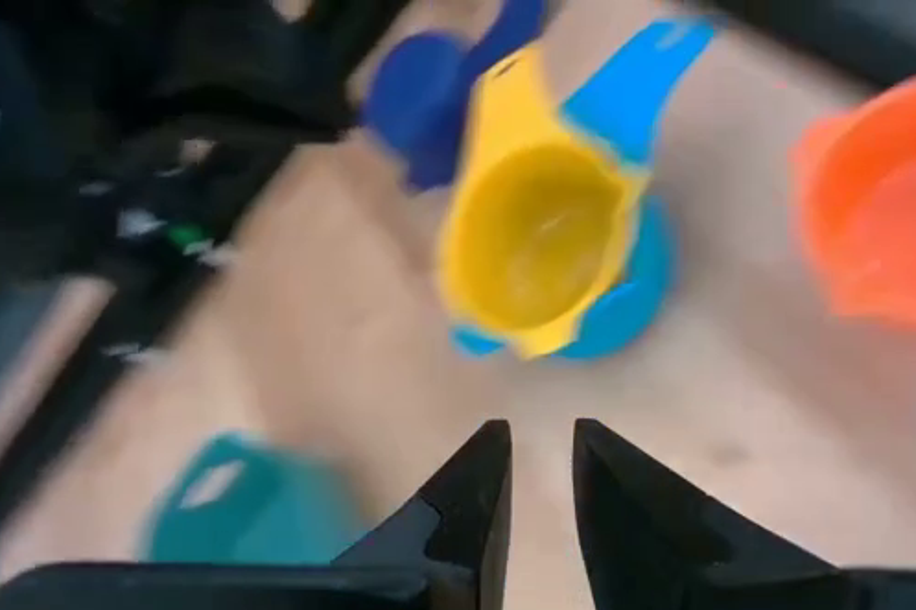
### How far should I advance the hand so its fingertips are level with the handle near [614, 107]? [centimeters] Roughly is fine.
14

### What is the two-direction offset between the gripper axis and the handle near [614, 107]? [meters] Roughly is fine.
0.04 right / 0.06 up

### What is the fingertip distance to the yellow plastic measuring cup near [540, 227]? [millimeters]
174

